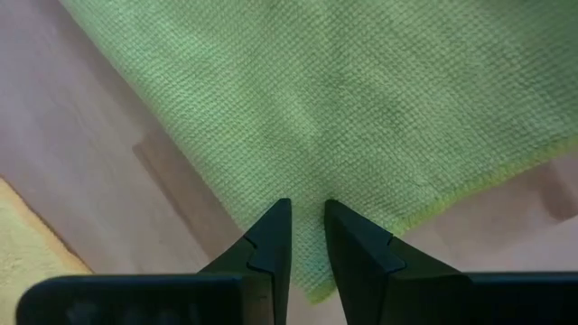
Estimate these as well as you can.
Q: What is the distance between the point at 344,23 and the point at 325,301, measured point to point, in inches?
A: 4.3 inches
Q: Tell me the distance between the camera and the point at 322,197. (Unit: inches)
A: 4.3 inches
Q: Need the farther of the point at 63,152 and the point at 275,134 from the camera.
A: the point at 63,152
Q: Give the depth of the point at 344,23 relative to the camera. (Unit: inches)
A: 3.8 inches
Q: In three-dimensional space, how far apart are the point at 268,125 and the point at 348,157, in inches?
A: 1.2 inches
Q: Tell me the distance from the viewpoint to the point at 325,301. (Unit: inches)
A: 4.9 inches
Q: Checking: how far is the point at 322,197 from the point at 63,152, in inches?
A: 4.7 inches
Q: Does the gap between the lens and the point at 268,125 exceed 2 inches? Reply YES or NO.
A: YES
